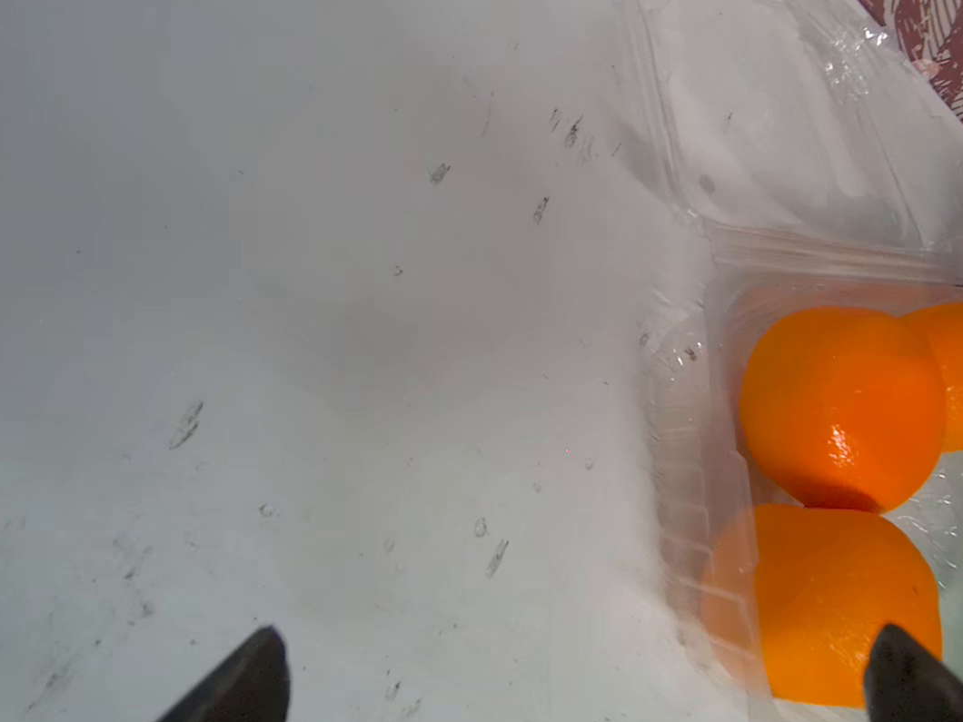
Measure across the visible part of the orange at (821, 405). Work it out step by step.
Physical span ≈ 7.1 cm
Endpoints: (739, 399), (944, 416)
Span in the image = sqrt((944 - 739)^2 + (416 - 399)^2) = 206 px
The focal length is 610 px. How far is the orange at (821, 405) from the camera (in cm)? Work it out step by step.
Distance from the camera = focal length * physical span / span in the image = 610 * 7.1 / 206 = 21.0 cm
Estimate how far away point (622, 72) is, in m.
0.271
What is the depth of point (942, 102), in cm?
39.7
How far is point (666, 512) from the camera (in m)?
0.235
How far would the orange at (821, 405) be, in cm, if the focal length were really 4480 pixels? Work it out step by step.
Distance from the camera = focal length * physical span / span in the image = 4480 * 7.1 / 206 = 154.4 cm
